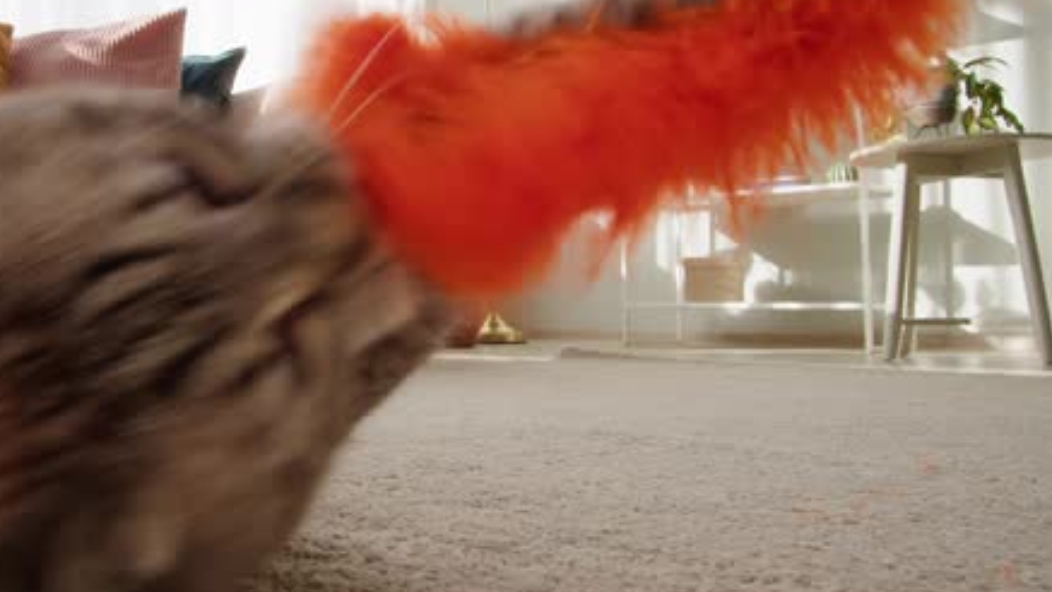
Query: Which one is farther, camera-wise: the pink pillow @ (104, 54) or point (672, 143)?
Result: the pink pillow @ (104, 54)
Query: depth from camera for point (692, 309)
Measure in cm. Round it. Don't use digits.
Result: three hundred seventy centimetres
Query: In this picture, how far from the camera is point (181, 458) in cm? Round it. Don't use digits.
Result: eighty-two centimetres
